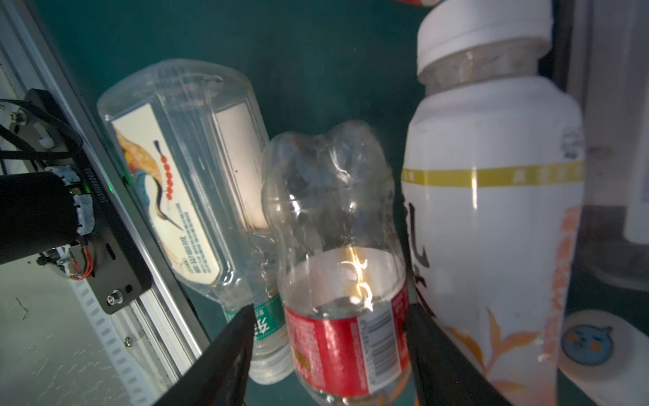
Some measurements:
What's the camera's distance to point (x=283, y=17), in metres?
0.134 m.
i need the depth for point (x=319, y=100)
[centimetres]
13.6 cm.
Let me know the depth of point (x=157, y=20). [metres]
0.162 m.
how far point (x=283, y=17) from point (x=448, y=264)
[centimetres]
14.7 cm.
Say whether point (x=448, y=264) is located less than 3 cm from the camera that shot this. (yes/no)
No.
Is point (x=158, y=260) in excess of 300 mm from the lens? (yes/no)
No.
